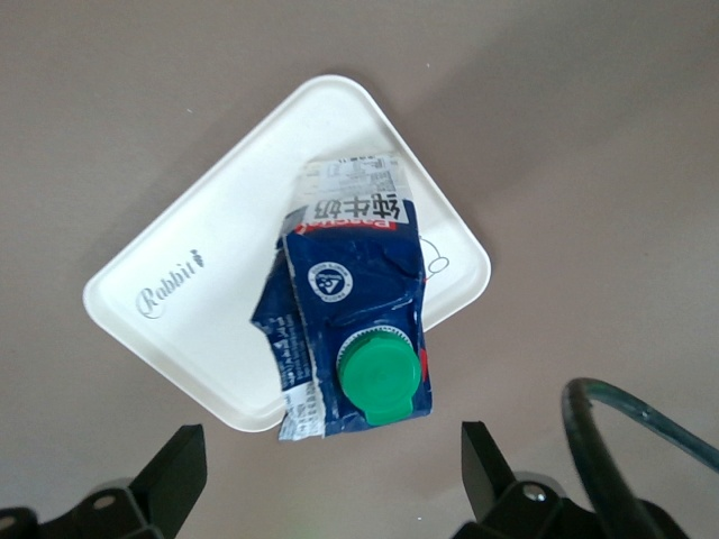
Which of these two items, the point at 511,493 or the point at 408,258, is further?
the point at 408,258

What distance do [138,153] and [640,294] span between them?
43.9cm

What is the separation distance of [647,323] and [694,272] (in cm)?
6.0

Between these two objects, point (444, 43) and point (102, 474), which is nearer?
point (444, 43)

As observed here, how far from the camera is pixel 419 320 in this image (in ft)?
0.556

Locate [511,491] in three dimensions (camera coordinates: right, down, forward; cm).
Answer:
(3.7, 5.4, 10.6)

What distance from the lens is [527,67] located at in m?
0.303

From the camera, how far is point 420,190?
33.5 cm

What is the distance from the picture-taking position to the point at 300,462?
47.6 centimetres

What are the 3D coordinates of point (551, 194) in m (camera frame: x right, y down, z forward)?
(0.151, -0.061, 0.346)

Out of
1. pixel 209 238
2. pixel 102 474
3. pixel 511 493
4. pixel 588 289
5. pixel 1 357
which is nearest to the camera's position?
pixel 511 493

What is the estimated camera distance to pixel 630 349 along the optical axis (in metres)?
0.416

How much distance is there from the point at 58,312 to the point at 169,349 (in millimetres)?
102

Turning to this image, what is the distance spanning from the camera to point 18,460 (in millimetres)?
476

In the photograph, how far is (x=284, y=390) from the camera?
162mm

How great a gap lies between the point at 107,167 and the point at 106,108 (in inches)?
1.75

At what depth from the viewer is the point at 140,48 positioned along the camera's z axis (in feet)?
0.973

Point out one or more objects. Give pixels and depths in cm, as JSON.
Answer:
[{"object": "tray", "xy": [202, 316], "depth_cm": 38.8}, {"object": "milk", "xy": [354, 303], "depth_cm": 16.2}]
